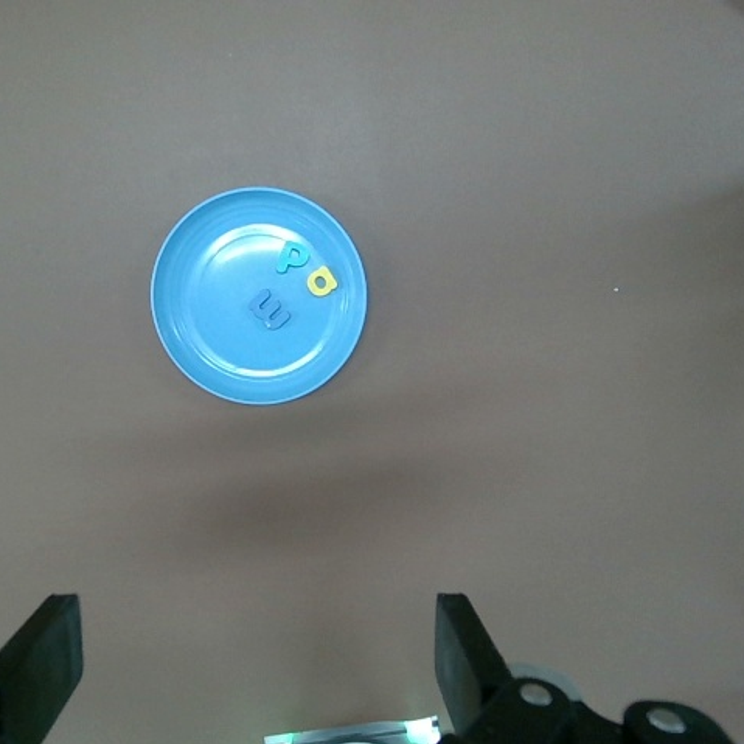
Lining my fingers up with the blue plate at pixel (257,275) takes a sideways move of 2.9 cm to the left.
For the fingers to point right at the blue plate, the wrist-cam view says move up.
Along where the gripper points, the separation between its tips and the blue plate is 41.2 cm.
